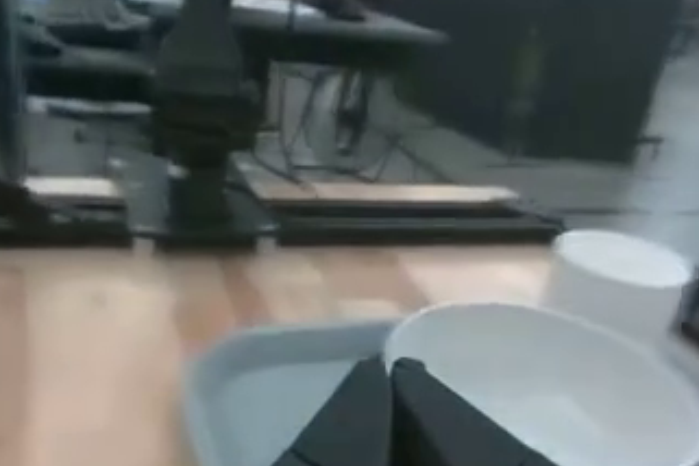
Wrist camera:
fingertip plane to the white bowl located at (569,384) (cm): 25
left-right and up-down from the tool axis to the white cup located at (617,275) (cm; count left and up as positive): (-17, -11)
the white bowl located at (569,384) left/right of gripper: right
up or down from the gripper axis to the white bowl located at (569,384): down
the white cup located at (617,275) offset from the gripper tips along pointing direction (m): 0.31
